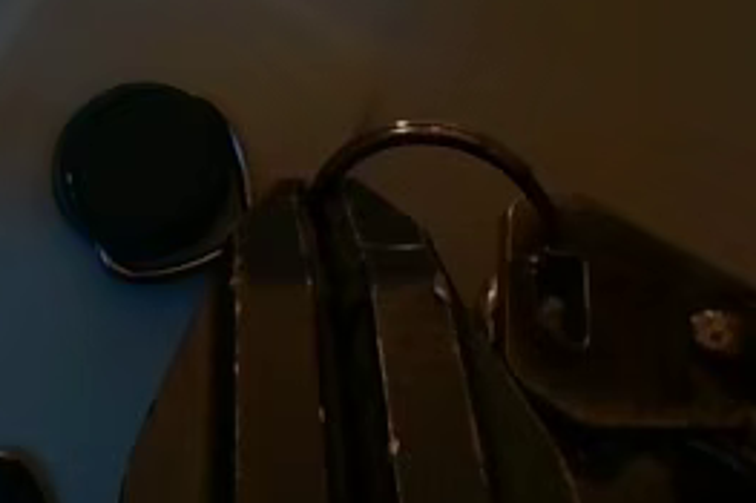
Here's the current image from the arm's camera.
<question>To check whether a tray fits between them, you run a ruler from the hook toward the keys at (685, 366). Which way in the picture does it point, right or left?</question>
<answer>right</answer>
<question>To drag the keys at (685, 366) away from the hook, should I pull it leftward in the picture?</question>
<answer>no</answer>
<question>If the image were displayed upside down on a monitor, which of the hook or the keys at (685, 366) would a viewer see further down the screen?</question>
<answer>the hook</answer>
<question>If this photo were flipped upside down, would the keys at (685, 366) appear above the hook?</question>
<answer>yes</answer>
